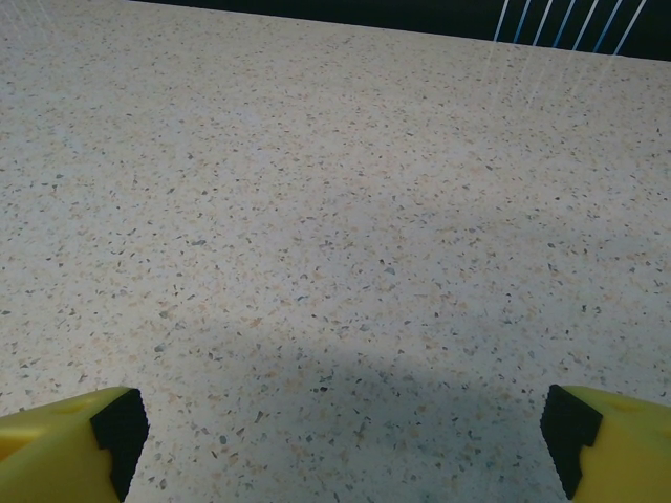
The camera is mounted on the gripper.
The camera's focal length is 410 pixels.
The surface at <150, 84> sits 12.4 in from the camera.
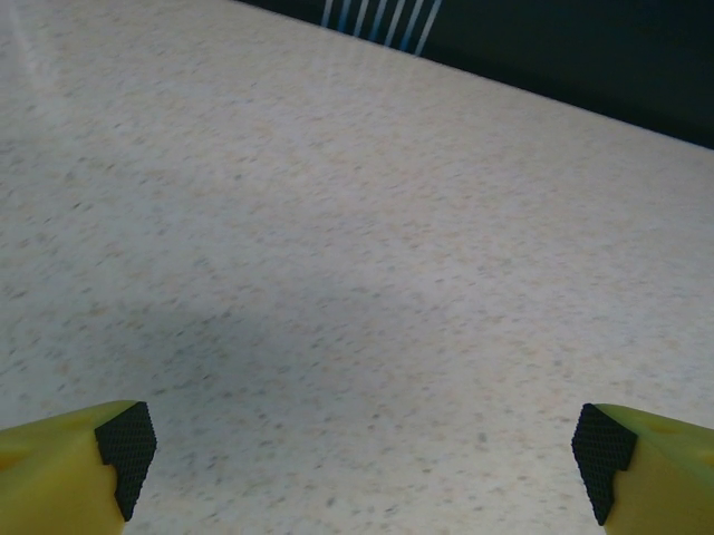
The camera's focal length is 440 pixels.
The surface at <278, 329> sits 10.0 in from the camera.
